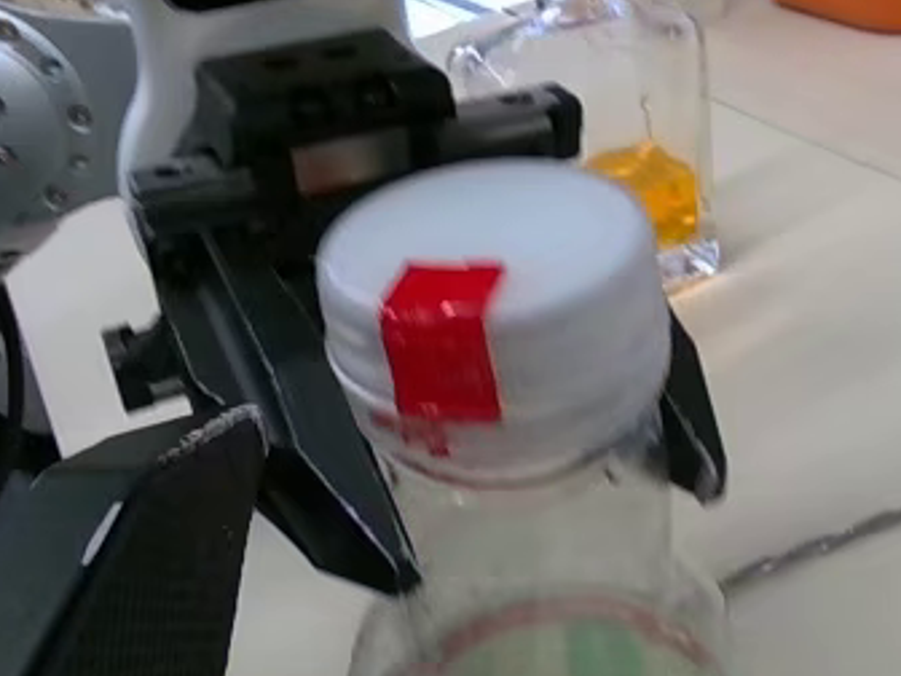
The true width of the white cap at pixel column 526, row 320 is 0.03 metres.
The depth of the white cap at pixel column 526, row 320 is 0.10 metres.
